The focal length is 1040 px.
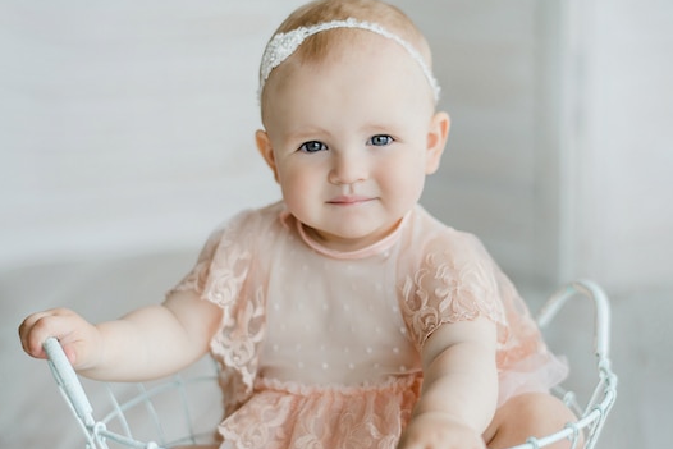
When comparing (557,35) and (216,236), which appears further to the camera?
(557,35)

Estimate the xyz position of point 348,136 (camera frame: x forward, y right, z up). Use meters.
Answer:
(1.00, 0.01, 0.08)

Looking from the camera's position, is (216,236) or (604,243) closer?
(216,236)

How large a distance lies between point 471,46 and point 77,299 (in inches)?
33.7

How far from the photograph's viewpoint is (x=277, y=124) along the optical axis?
103cm

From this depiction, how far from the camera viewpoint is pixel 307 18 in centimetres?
103

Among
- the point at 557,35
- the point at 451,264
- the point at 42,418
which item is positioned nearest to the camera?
the point at 451,264

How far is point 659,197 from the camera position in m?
1.91

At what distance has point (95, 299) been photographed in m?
1.87

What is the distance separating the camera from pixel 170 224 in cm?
207

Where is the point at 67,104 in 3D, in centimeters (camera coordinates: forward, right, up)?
(190, -49, 22)

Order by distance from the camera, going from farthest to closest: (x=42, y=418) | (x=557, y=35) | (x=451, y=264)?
(x=557, y=35) > (x=42, y=418) > (x=451, y=264)

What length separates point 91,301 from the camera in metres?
1.87

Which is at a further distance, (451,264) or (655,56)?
(655,56)

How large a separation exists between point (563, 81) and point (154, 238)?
0.85m

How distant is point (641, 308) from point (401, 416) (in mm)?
961

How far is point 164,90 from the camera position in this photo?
1967mm

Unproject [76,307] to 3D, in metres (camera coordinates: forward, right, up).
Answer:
(1.84, -0.46, -0.15)

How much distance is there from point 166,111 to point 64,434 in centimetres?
71

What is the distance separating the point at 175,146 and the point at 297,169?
3.40ft

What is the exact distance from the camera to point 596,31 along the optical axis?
71.2 inches

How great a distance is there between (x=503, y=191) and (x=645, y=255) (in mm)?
294

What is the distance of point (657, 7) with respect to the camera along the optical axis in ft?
5.84
